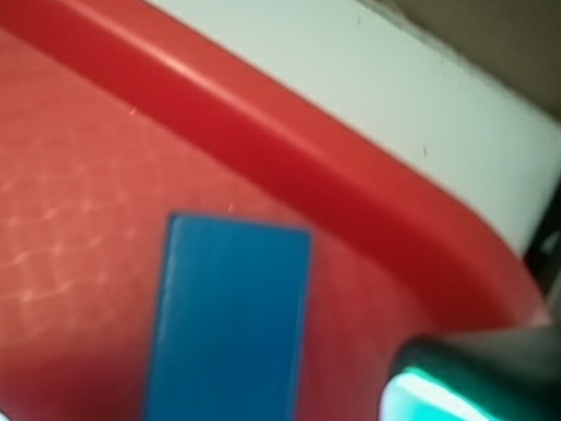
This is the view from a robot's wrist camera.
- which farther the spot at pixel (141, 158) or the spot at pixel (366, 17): The spot at pixel (366, 17)
